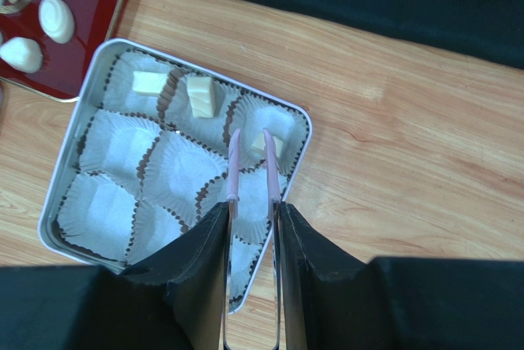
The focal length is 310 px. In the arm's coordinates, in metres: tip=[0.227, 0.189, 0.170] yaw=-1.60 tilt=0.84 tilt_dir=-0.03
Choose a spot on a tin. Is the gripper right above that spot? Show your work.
Tin: at (55, 190)
Going straight down, the gripper lands at: (254, 188)
Offset right in the image ≈ -0.162 m
Offset up in the image ≈ 0.001 m
Image right, in the arm's axes = (cos(yaw), sin(yaw)) = (cos(-1.60), sin(-1.60)) = (-0.029, -1.000)
Image up, in the arm's axes = (-sin(yaw), cos(yaw)) = (1.000, -0.029)
Move = offset right × image right + offset up × image up = -0.162 × (-0.029, -1.000) + 0.001 × (1.000, -0.029) = (0.006, 0.162) m
Goal = tip + move = (0.227, 0.189) + (0.006, 0.162) = (0.233, 0.351) m
Length of the move = √(0.006² + 0.162²) = 0.162 m
Lined up (within 0.02 m)? 0.162 ≥ 0.02, so no
